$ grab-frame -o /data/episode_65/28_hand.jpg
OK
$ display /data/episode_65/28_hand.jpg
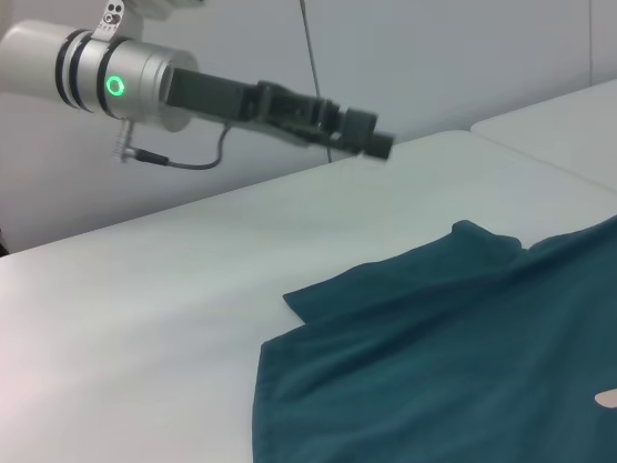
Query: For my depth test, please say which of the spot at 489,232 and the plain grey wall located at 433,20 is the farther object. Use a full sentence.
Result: Out of the spot at 489,232 and the plain grey wall located at 433,20, the one further from the camera is the plain grey wall located at 433,20.
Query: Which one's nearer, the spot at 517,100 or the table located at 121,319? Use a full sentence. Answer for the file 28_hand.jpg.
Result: Between the spot at 517,100 and the table located at 121,319, the one closer to the camera is the table located at 121,319.
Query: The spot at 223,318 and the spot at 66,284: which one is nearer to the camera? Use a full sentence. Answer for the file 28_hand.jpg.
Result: Of the spot at 223,318 and the spot at 66,284, nearest the camera position is the spot at 223,318.
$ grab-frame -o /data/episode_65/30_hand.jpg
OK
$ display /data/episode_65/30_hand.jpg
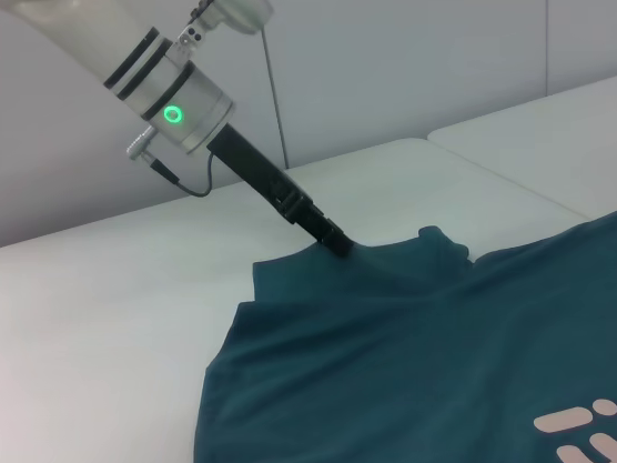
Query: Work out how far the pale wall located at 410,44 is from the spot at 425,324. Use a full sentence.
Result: The straight-line distance between the pale wall located at 410,44 and the spot at 425,324 is 48.9 cm.
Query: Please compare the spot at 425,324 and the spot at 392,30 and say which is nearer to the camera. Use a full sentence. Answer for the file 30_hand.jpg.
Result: Between the spot at 425,324 and the spot at 392,30, the one more in the foreground is the spot at 425,324.
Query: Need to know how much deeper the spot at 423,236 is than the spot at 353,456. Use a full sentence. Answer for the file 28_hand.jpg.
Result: Relative to the camera, the spot at 423,236 is deeper than the spot at 353,456 by 22.8 cm.
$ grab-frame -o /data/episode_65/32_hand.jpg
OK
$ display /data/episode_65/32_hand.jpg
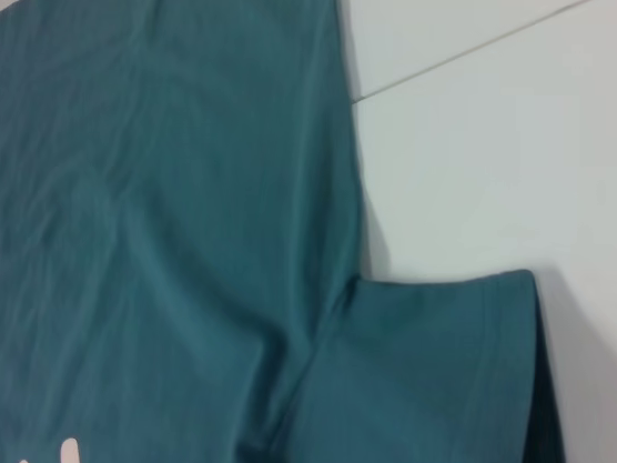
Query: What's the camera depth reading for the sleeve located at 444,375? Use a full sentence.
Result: The camera sees the sleeve located at 444,375 at a depth of 26.3 cm.
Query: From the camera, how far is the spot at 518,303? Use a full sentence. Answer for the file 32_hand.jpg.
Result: The image puts the spot at 518,303 at a depth of 25.9 cm.
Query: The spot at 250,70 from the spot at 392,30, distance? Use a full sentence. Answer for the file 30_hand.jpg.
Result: A straight line from the spot at 250,70 to the spot at 392,30 would be 18.8 cm long.
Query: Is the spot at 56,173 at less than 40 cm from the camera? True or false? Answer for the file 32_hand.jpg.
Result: false
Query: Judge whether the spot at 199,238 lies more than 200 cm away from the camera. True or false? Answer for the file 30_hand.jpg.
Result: false
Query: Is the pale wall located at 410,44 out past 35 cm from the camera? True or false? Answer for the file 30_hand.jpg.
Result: true
